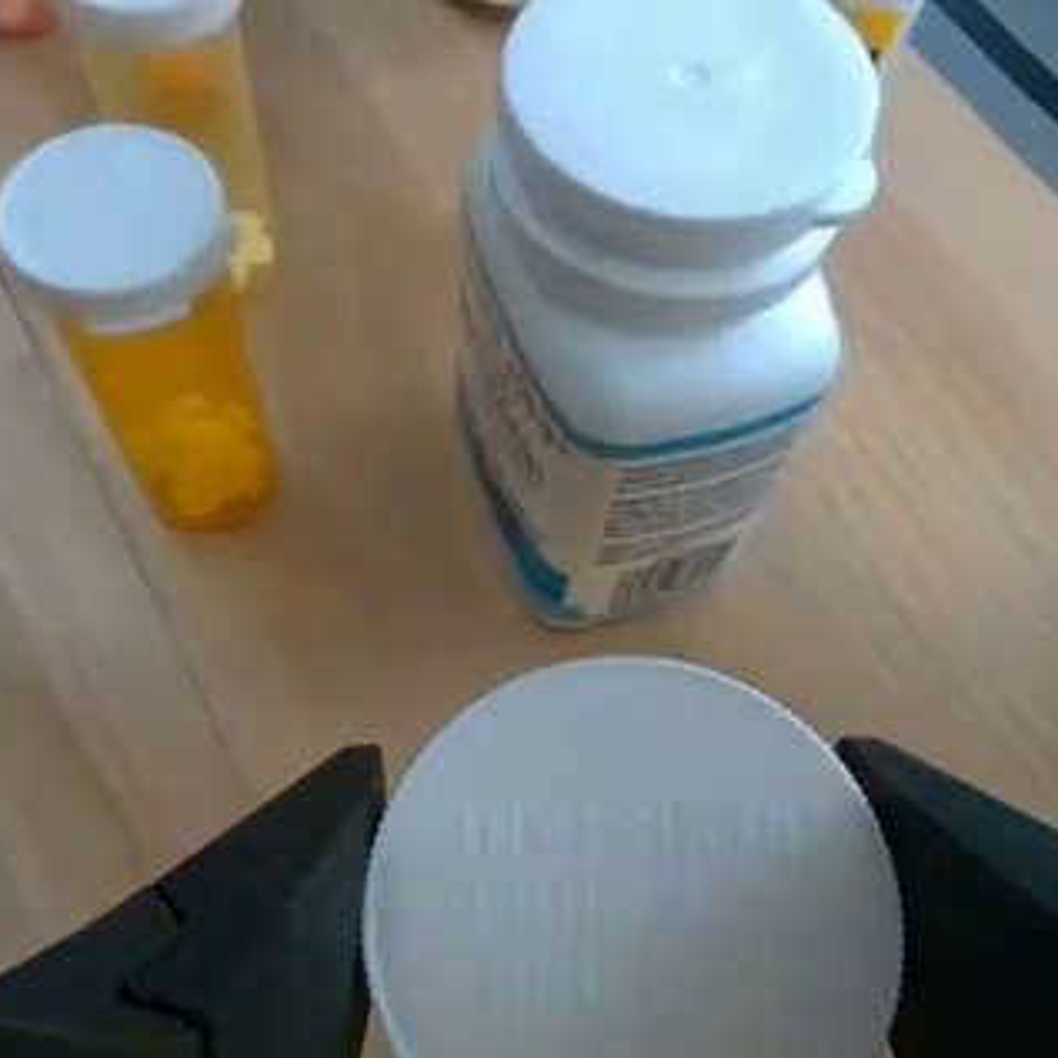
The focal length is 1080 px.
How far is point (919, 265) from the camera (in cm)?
20.3
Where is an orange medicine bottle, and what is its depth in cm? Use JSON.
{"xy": [158, 48], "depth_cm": 19.4}
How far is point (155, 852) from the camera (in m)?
0.294
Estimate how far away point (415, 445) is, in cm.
34.0
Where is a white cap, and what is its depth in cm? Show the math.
Position in the image: (635, 929)
Endpoints: (365, 929), (899, 929)
Apparent span = 899 - 365 = 534 px
Real span ≈ 4.3 cm
Distance from the camera = focal length * real span / apparent span = 1080 * 4.3 / 534 = 8.7 cm
